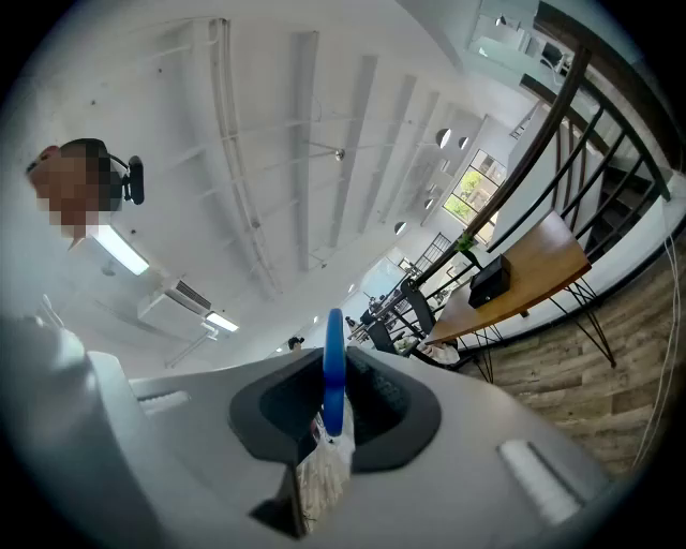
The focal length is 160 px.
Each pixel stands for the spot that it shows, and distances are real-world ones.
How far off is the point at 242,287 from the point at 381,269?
18.195ft

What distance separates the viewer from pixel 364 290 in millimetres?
7067

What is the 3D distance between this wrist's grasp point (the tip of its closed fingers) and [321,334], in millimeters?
6761

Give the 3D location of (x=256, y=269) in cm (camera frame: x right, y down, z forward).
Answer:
(-188.2, -2.9, 352.8)

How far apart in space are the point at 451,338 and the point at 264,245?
3462 millimetres

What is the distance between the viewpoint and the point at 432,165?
5732mm

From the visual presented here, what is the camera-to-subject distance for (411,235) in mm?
7439

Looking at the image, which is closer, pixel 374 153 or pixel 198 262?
pixel 198 262

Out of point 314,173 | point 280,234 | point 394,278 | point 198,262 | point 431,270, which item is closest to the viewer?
point 431,270

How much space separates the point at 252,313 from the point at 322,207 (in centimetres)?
386.0

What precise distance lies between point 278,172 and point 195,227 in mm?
1690

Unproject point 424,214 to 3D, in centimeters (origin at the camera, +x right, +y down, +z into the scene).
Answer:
(424.3, -274.6, 722.0)

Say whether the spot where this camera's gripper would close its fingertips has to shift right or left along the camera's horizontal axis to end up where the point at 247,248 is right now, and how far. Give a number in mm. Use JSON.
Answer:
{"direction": "left", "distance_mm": 1736}

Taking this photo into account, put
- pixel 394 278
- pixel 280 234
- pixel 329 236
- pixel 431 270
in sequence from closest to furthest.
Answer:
pixel 431 270
pixel 280 234
pixel 329 236
pixel 394 278

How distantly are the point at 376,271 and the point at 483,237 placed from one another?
18.325 feet

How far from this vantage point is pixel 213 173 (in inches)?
66.52

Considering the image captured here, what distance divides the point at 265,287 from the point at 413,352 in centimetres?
415.1

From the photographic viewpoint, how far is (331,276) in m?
6.179

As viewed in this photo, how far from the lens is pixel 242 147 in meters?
1.648

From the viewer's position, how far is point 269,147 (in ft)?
6.953

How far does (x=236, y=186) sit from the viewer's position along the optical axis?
1.944 m

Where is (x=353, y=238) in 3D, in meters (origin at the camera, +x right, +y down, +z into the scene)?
(0.623, -1.373, 6.803)

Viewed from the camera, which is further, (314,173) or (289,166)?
(314,173)

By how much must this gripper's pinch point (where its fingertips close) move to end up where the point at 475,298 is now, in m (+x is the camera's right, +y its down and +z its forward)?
(0.779, 0.103, 0.648)

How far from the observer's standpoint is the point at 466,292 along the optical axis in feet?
3.353

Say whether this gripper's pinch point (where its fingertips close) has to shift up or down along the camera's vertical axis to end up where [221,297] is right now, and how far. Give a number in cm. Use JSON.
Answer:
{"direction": "down", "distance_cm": 58.2}

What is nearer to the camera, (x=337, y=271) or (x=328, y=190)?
(x=328, y=190)
